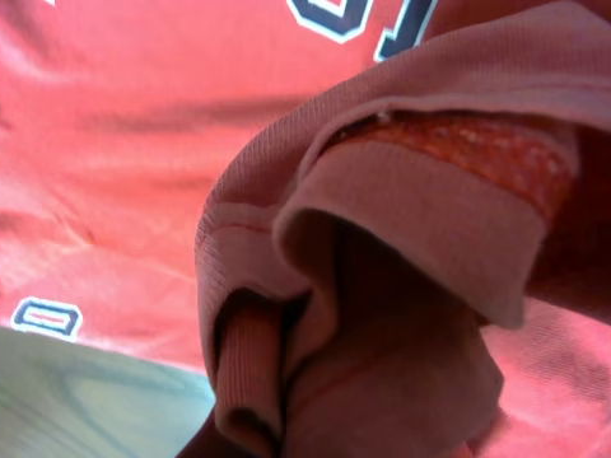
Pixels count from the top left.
From the viewpoint of this photo, the point at 22,251 is 20.5 centimeters away.
The segment joining the point at 22,251 and the point at 598,349 has a length of 26.0 centimeters.
Depth-wise, of the point at 598,349 and the point at 141,360, the nearer is the point at 598,349.
